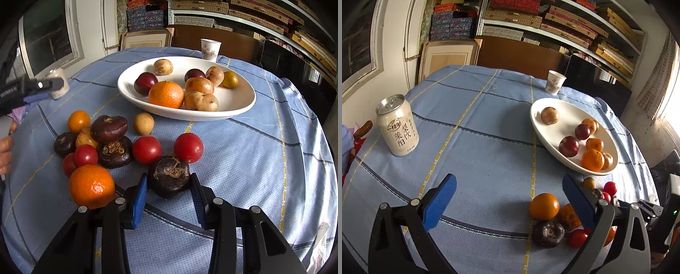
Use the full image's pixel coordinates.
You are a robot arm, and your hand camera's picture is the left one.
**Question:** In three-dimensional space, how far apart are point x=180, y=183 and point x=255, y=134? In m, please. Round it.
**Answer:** 0.15 meters.

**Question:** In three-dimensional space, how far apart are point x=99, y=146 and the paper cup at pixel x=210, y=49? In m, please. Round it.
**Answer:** 0.44 meters.

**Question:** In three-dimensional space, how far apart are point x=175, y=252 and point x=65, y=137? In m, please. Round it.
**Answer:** 0.20 meters.

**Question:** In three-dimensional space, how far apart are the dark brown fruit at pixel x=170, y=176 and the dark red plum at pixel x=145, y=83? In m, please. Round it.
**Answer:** 0.15 meters.

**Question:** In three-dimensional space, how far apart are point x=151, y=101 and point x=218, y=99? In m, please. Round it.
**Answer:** 0.13 meters.

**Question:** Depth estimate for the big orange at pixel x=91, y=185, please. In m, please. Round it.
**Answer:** 0.09 meters.

